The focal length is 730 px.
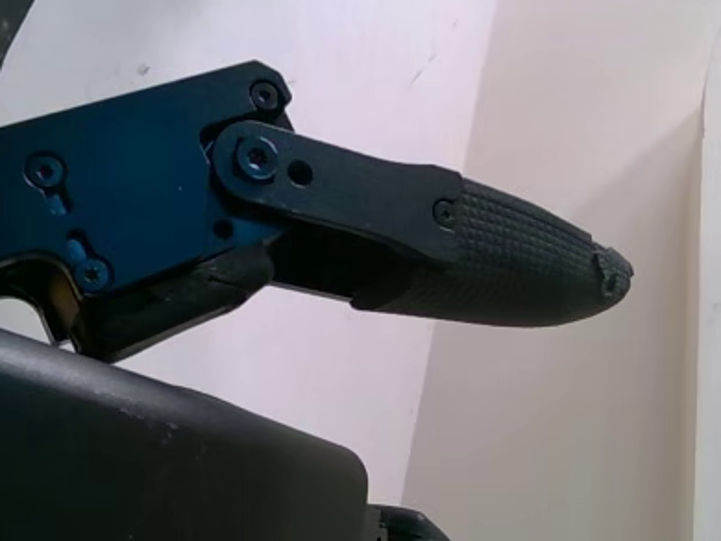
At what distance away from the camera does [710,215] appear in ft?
2.572

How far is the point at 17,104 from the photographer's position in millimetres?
230

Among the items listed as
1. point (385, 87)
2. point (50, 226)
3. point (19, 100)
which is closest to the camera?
point (50, 226)

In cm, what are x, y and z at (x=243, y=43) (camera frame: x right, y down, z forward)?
(-6.0, -11.5, 36.6)

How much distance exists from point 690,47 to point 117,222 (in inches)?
40.99

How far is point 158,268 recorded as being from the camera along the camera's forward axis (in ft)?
0.274

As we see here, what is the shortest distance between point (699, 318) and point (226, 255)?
75.2cm

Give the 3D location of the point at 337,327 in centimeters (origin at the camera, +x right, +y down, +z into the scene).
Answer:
(-1.7, 4.1, 52.1)

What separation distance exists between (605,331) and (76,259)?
2.722 ft

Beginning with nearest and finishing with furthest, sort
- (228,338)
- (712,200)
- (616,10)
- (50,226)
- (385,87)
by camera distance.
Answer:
(50,226)
(228,338)
(385,87)
(712,200)
(616,10)

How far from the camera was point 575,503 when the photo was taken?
30.88 inches

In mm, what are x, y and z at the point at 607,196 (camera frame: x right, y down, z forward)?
(302, -91, 919)

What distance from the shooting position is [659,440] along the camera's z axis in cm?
78.6

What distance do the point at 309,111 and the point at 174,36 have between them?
0.144 metres

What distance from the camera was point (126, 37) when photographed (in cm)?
28.0

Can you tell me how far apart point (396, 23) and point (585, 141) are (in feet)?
1.523

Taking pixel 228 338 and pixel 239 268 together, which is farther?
pixel 228 338

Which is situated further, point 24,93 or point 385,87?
point 385,87

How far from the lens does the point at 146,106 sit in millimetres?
87

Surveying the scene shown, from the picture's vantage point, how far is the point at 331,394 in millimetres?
516

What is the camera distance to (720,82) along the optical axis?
838mm

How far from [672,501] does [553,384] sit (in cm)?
16.5
